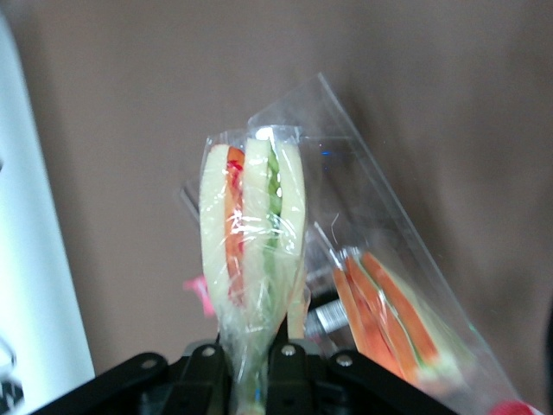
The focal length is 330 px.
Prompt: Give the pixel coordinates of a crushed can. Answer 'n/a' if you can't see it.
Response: n/a

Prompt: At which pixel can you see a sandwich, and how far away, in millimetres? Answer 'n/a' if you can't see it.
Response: <251, 252>, 138 millimetres

